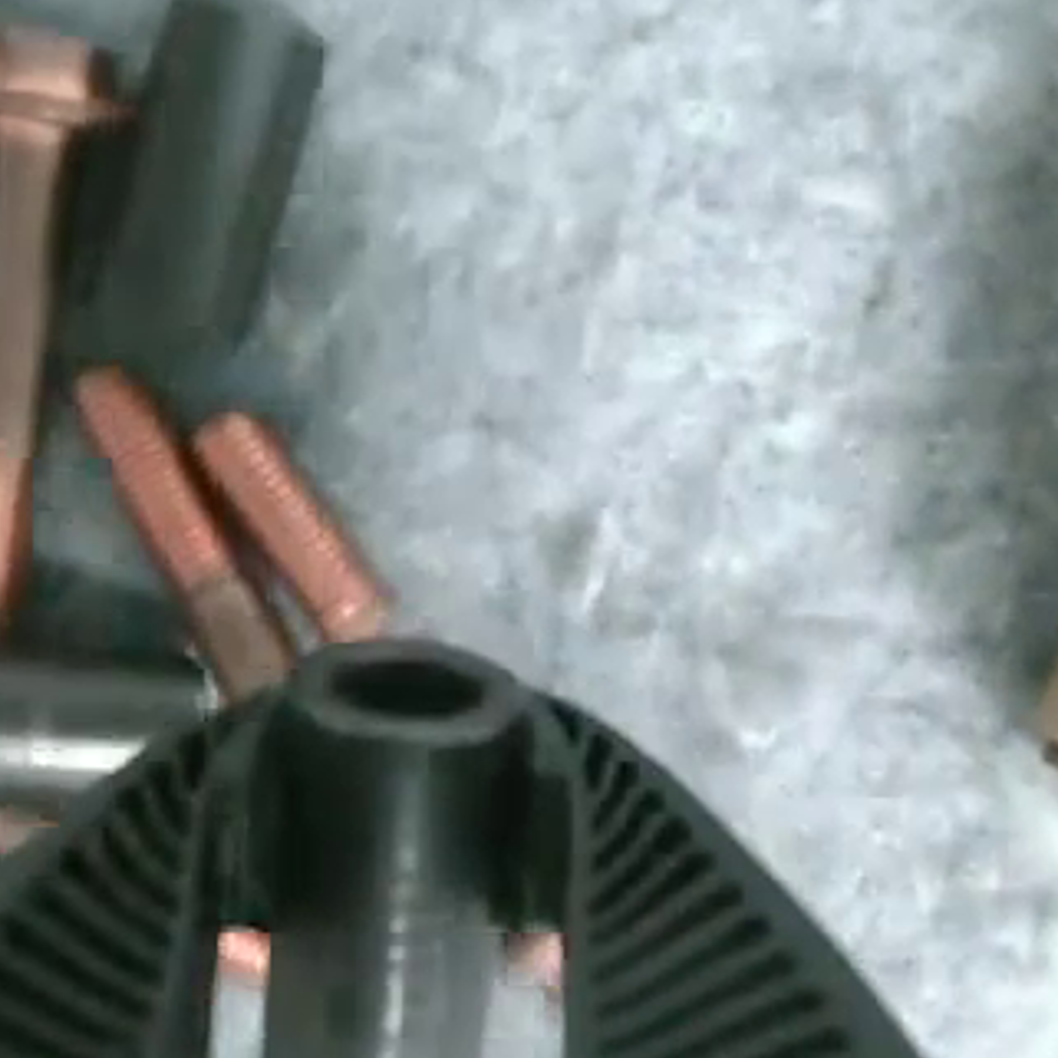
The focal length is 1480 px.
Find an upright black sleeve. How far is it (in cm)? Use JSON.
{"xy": [380, 904], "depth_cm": 11.5}
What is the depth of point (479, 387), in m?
0.164
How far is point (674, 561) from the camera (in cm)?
16.4
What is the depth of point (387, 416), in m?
0.165
